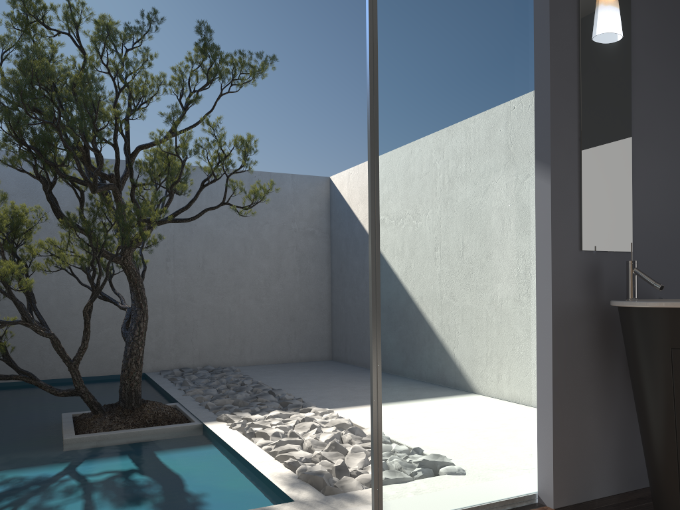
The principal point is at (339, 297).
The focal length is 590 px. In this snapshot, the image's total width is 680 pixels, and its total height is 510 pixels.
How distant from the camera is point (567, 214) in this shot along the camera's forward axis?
2.78 meters

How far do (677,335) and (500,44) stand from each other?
1.51 m

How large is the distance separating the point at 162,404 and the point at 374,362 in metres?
3.11

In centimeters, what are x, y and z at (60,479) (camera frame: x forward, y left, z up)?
(345, 164, -107)

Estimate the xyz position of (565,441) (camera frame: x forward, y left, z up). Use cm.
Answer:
(278, -107, -68)

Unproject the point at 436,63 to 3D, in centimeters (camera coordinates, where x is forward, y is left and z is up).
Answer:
(258, -43, 103)

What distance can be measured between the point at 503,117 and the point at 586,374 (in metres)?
1.29

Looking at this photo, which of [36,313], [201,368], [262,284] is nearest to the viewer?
[36,313]

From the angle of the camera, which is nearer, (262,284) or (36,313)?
(36,313)

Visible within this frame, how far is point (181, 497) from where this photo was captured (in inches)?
122

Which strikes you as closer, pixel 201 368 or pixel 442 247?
pixel 442 247

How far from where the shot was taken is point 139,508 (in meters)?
2.96

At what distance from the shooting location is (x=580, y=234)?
281 centimetres

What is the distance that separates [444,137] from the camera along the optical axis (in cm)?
260

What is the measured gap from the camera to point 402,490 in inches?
99.1

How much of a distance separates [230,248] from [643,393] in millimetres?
6410

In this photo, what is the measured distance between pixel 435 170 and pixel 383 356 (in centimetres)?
85

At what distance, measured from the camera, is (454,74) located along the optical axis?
8.62ft

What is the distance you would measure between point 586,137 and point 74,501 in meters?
3.17

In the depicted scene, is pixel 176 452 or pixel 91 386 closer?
pixel 176 452

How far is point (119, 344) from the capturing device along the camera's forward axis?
753cm

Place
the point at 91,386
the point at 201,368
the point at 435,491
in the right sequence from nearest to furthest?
the point at 435,491
the point at 91,386
the point at 201,368

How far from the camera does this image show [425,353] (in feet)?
8.42
